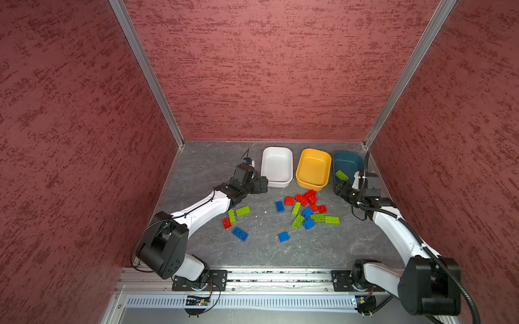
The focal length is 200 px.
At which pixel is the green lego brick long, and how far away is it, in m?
(240, 212), 0.923 m
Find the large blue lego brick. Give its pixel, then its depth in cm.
(240, 234), 85.9 cm
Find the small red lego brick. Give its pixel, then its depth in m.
(226, 222), 0.891 m
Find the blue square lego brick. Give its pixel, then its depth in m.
(283, 236), 0.870 m
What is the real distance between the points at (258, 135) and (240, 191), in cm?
62.2
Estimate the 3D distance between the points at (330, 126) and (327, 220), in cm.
56.3
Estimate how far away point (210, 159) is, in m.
1.15
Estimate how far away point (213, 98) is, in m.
1.03
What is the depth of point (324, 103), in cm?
105.0
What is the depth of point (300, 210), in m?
0.94
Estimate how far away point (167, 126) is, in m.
1.13
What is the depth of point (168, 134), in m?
1.15
